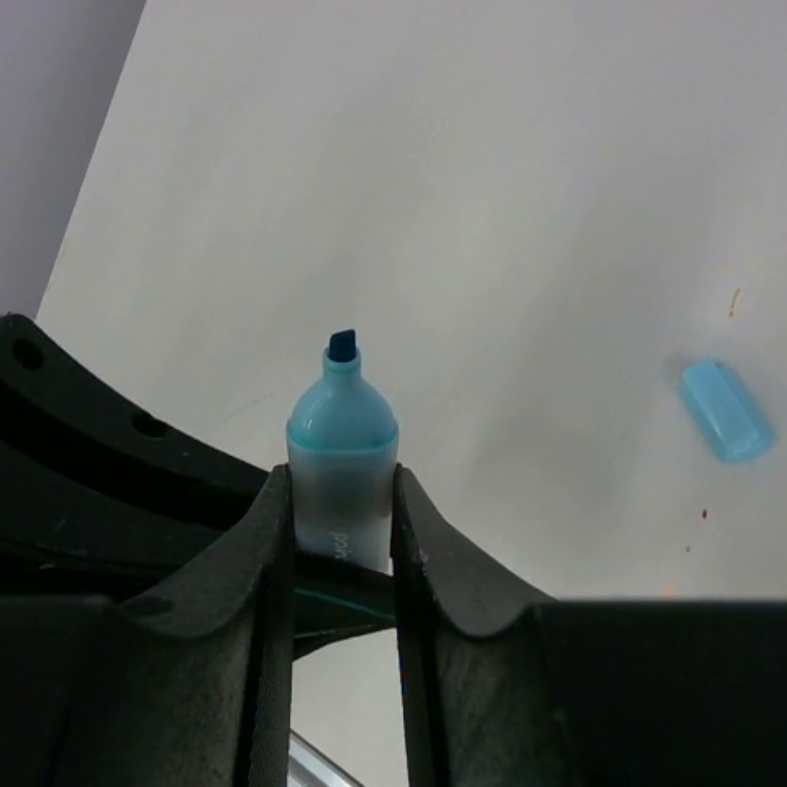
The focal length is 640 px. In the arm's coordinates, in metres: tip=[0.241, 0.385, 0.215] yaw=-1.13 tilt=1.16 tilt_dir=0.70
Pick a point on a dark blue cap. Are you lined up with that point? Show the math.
Dark blue cap: pixel (345, 343)
Where the gripper would land if lowered vertically: (346, 484)
Offset right in the picture ~ 0.014 m
Offset up in the picture ~ 0.025 m
Picture right, in the arm's axes = (cos(yaw), sin(yaw)) = (cos(-1.13), sin(-1.13)) = (0.427, -0.904)
Picture up, in the arm's axes = (-sin(yaw), cos(yaw)) = (0.904, 0.427)
Move = offset right * picture right + offset up * picture up = 0.014 * (0.427, -0.904) + 0.025 * (0.904, 0.427) = (0.029, -0.002) m
New position = tip + move = (0.241, 0.385) + (0.029, -0.002) = (0.270, 0.383) m
Distance to move = sqrt(0.029**2 + (-0.002)**2) = 0.029 m
Lined up (within 0.02 m)? 0.029 >= 0.02, so no
